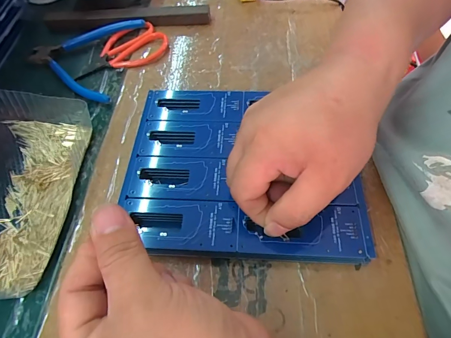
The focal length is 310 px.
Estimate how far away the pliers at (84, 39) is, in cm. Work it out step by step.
Edges: (136, 19), (98, 102)
True size across the line of sight ≈ 10.9 cm
Size in pixels = √((136 − 98)² + (102 − 19)²) = 91 px
Distance = focal length × true size / size in pixels = 310 × 10.9 / 91 = 37.1 cm
